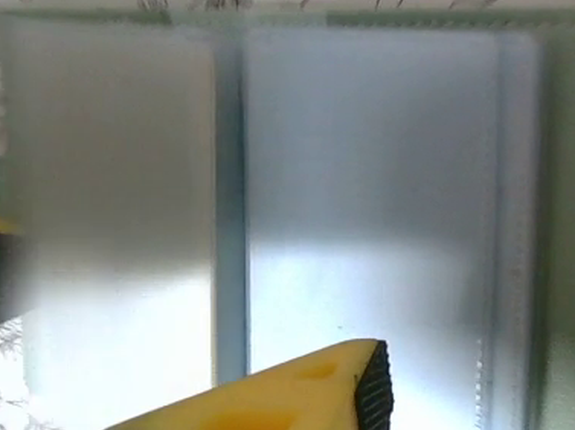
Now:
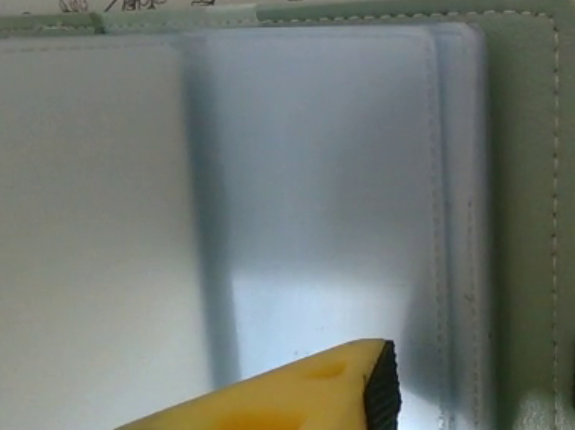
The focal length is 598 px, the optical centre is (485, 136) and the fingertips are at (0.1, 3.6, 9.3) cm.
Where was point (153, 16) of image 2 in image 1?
[225, 15]
